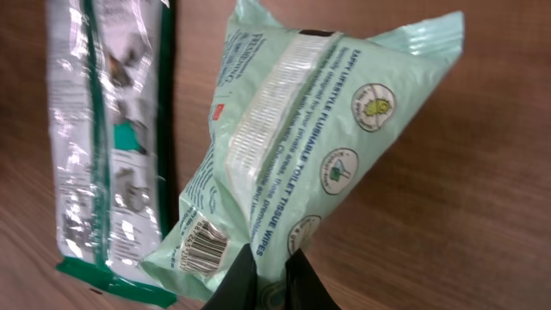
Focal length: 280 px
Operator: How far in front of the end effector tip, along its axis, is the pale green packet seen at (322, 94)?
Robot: 0.3in.
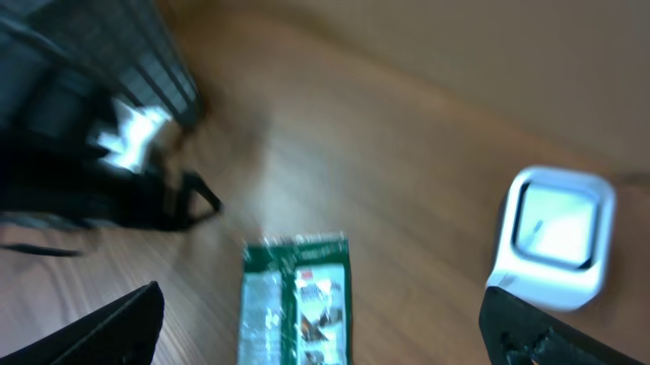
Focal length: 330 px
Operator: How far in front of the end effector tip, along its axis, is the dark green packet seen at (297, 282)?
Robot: 10.0in.
